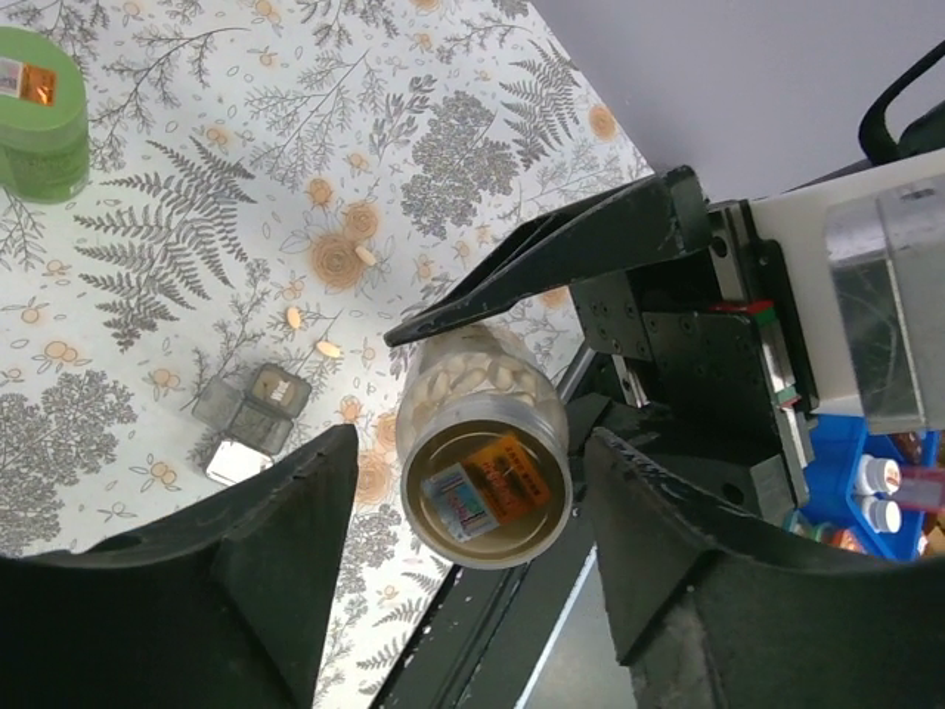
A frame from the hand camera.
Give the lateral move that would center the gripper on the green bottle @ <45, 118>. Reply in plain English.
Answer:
Just about 20.4 centimetres to the left.
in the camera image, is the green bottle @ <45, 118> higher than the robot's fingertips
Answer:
Yes.
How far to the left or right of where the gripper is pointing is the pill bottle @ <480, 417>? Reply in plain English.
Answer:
0.3 centimetres to the right to line up with the pill bottle @ <480, 417>.
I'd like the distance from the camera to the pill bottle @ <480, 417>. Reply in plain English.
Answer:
The pill bottle @ <480, 417> sits about 13.1 centimetres away.
